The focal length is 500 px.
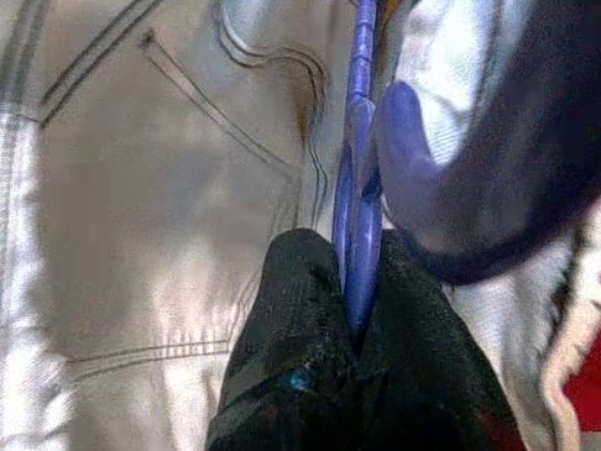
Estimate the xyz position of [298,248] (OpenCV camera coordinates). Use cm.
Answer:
(0.0, 0.4, 7.9)

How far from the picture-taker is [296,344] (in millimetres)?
63

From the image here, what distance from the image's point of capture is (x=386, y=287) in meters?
0.074

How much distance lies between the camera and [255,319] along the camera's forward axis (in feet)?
0.225

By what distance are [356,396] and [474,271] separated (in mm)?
23

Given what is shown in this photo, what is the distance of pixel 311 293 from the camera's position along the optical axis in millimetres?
70

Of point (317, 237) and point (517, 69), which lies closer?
point (517, 69)

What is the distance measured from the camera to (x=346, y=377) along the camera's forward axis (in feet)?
0.208

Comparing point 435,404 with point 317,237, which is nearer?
point 435,404

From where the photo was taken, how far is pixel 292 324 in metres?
0.065

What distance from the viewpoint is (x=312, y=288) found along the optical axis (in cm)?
7.1

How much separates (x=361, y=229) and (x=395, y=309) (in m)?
0.015

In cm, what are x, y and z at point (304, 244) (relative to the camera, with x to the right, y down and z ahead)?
(0.1, 0.3, 8.0)

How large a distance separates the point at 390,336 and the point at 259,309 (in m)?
0.018

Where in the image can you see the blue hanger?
(356, 236)

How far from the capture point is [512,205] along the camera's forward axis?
0.063 m

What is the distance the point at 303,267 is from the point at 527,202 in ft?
0.106
